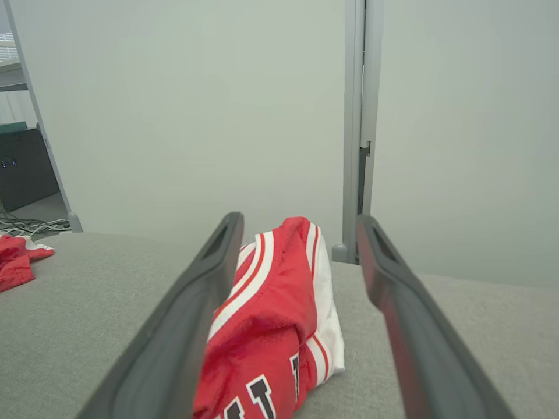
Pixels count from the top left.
As the crow flies, the spot at pixel 105,321 to the garment at 270,326 is 24.1 cm.
As the crow flies, the spot at pixel 64,183 to the spot at pixel 555,200 is 136.9 cm.
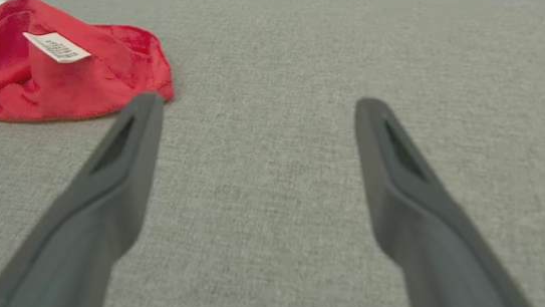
As the crow flies, the spot at pixel 7,184 to the spot at pixel 82,299 is 19.9 cm.
As the crow flies, the spot at pixel 431,271 to the spot at pixel 186,147 is 18.5 cm.
